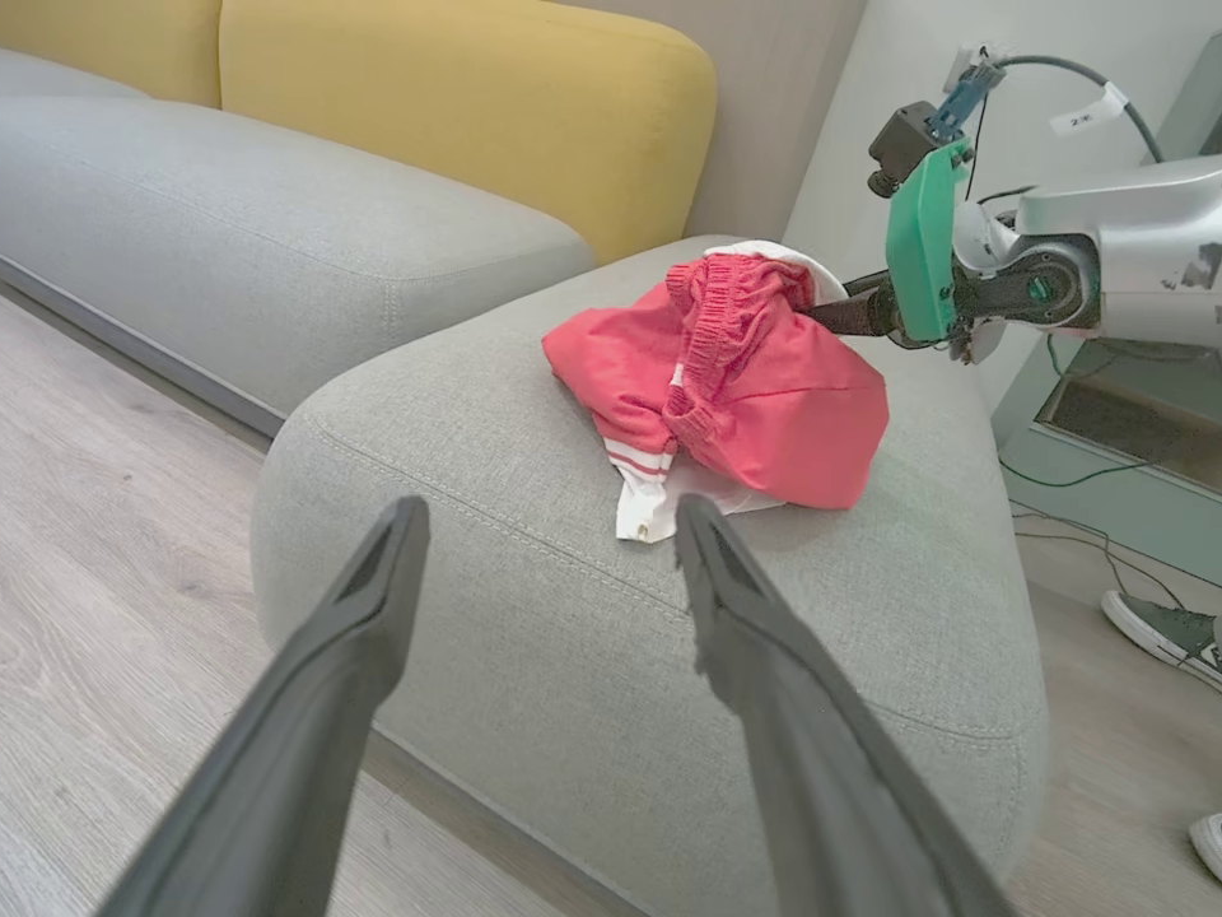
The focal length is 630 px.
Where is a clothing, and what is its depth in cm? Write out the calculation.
Position in the image: (709, 377)
Opposite edges: (606, 447), (851, 350)
Size in the image = √((851 - 606)² + (447 - 350)²) = 264 px
Physical size ≈ 15.7 cm
Distance from the camera = focal length × physical size / size in the image = 630 × 15.7 / 264 = 37.5 cm
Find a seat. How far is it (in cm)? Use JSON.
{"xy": [551, 704], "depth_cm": 37.8}
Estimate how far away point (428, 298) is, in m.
0.76
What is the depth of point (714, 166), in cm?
127.2
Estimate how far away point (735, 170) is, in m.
1.26
